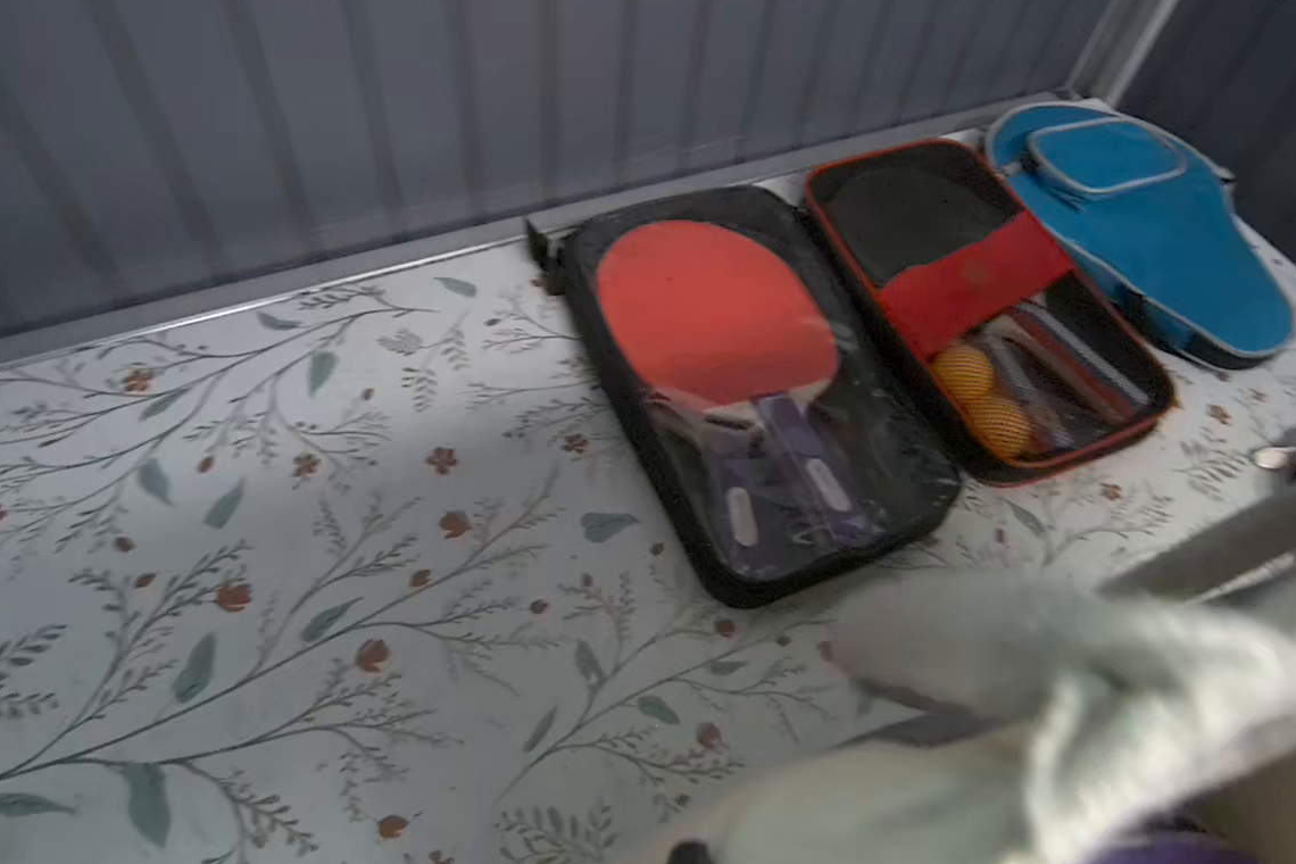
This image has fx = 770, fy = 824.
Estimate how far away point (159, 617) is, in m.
0.361
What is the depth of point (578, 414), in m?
0.462
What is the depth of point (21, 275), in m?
0.433
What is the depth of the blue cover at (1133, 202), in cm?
63.8
